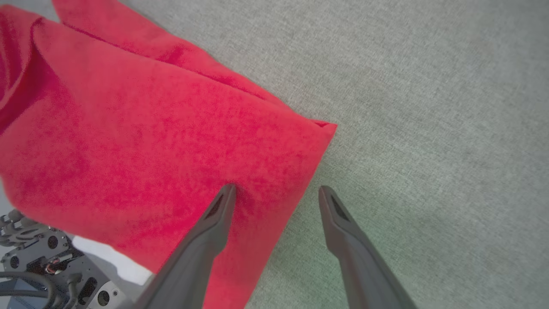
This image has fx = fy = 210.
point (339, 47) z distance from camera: 14.1cm
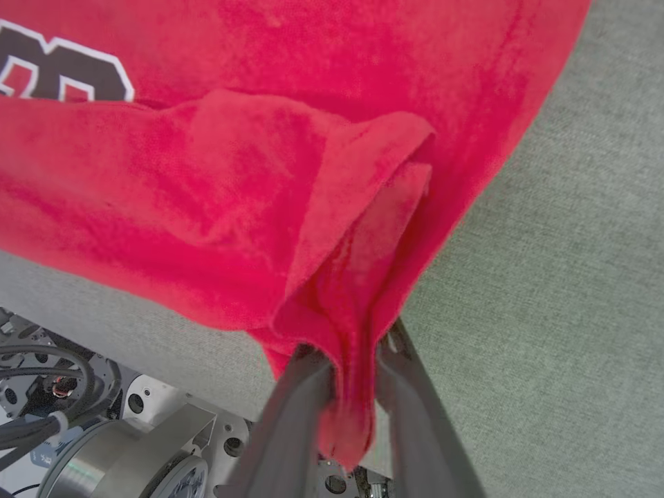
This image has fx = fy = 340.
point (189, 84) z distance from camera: 12.3cm
